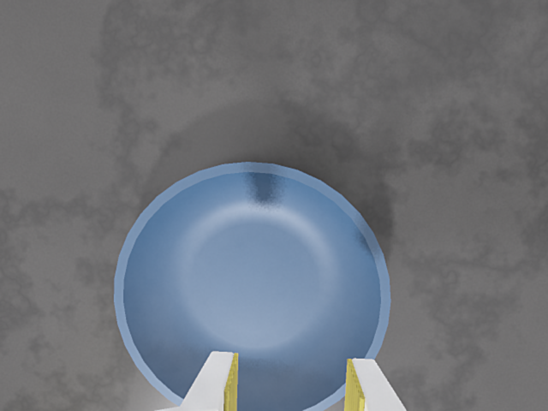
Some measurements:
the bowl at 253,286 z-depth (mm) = 135
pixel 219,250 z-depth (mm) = 133
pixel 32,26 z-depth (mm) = 129
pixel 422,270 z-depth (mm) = 136
